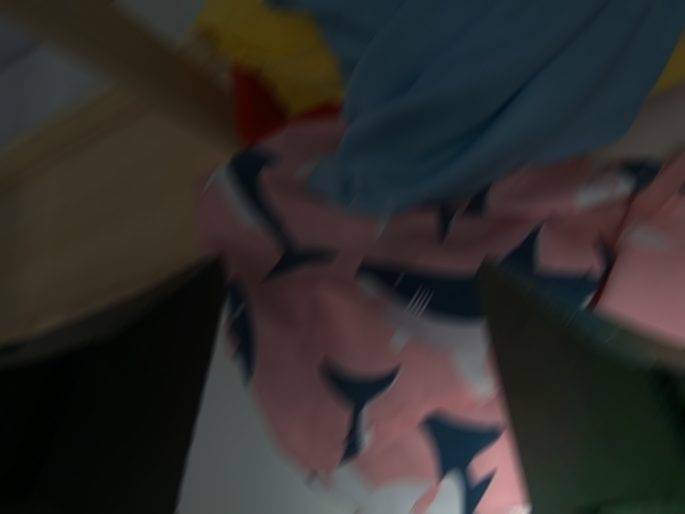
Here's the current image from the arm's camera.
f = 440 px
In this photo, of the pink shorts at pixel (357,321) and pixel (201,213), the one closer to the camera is the pink shorts at pixel (357,321).
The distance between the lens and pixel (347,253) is twenty-seven centimetres.
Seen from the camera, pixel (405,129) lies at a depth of twenty centimetres.
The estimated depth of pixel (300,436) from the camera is twenty-three centimetres.
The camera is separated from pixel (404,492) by twenty-one centimetres.
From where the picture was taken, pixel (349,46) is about twenty-two centimetres away.
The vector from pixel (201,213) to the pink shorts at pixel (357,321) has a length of fifteen centimetres.
